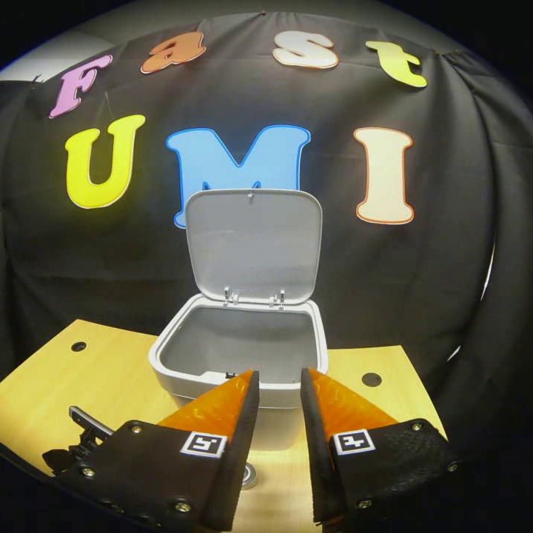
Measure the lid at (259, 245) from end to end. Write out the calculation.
True span ≈ 19.3 cm
Edge pixels: (188, 243), (319, 247)
Span in pixels = sqrt((319 - 188)^2 + (247 - 243)^2) = 131 px
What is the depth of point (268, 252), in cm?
34.0
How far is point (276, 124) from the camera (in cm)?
46.5
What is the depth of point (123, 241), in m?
0.549
